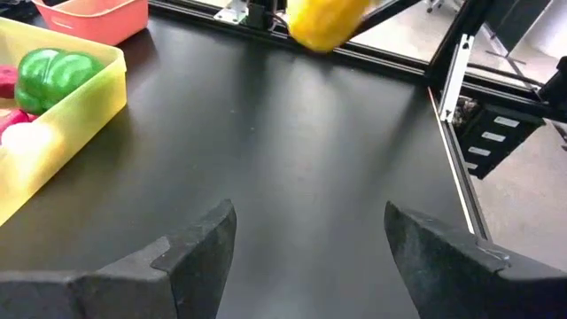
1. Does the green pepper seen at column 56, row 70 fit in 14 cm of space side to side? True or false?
true
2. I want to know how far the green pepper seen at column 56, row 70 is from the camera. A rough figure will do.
about 28 cm
